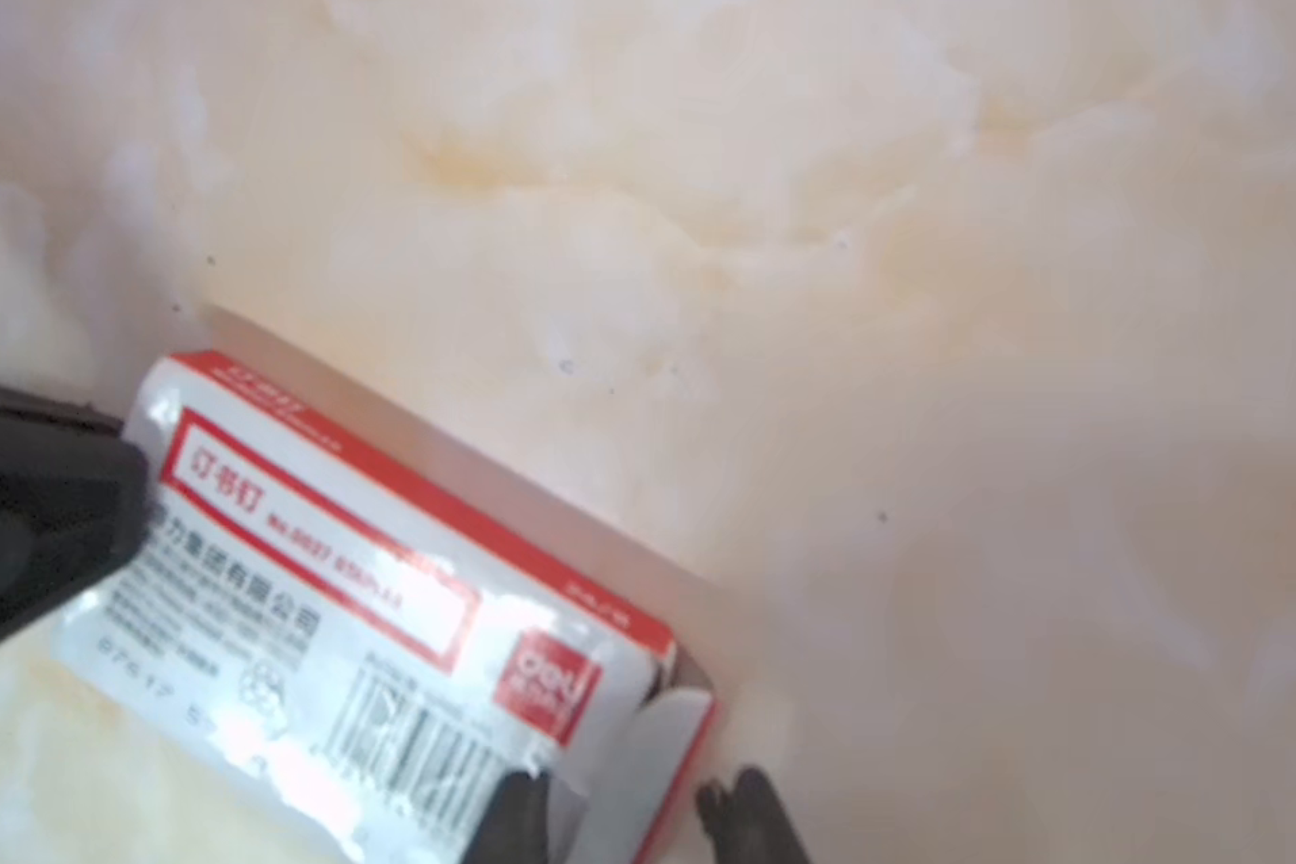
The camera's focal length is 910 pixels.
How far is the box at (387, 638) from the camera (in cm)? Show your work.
True size ~ 7.1 cm
Endpoints: (154, 473), (657, 829)
Apparent size = sqrt((657 - 154)**2 + (829 - 473)**2) = 616 px
Depth = focal length * true size / apparent size = 910 * 7.1 / 616 = 10.5 cm
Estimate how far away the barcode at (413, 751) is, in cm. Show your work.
True size ~ 1.3 cm
Endpoints: (383, 798), (442, 707)
Apparent size = sqrt((442 - 383)**2 + (798 - 707)**2) = 108 px
Depth = focal length * true size / apparent size = 910 * 1.3 / 108 = 11.0 cm
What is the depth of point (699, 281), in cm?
10.7
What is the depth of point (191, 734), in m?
0.110
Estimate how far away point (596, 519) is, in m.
0.110
